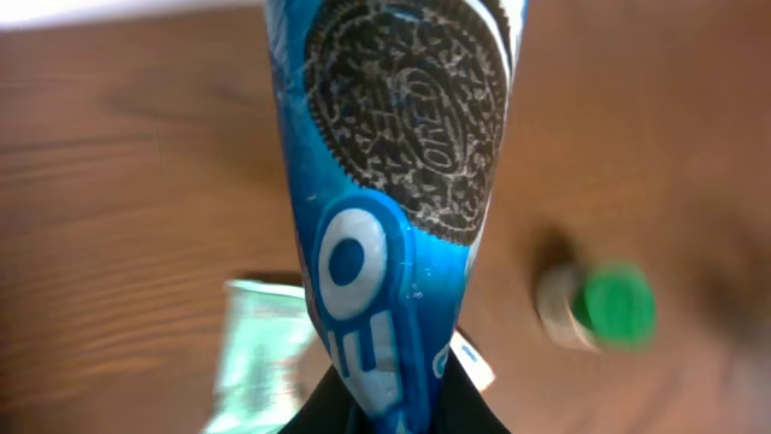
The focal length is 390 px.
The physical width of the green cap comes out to 6.7 centimetres.
